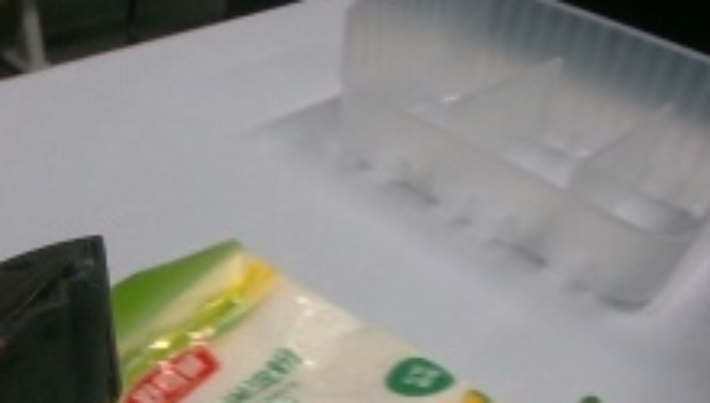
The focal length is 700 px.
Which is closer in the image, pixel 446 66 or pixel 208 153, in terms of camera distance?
pixel 208 153

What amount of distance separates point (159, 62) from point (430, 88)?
20.0 centimetres

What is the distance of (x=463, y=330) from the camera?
12.78 inches

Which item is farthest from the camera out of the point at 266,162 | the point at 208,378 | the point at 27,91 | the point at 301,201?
the point at 27,91

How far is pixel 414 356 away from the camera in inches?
10.29

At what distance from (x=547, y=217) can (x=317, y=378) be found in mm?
157

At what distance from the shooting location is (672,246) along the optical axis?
31.7 centimetres

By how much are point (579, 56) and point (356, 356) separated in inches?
10.90

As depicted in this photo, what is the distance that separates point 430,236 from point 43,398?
0.325 m

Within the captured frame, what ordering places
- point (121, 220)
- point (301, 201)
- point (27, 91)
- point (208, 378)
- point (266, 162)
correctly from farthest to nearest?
point (27, 91), point (266, 162), point (301, 201), point (121, 220), point (208, 378)

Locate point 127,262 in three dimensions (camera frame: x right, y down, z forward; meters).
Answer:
(-0.108, 0.030, 0.339)

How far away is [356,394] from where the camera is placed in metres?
0.244

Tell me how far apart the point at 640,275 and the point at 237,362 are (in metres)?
0.198

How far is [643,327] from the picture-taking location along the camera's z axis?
339mm

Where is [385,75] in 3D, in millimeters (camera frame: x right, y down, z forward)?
(21, -81, 458)

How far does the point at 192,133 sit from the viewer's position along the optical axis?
44.8cm

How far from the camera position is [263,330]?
28.4 centimetres

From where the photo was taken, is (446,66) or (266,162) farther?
(446,66)

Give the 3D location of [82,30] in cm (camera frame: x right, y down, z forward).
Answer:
(-79.5, -49.9, 212.4)

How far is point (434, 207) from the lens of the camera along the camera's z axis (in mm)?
408

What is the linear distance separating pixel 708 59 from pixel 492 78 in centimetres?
14.3

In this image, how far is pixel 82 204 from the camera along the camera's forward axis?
37.4 cm

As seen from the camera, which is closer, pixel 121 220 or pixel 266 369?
pixel 266 369
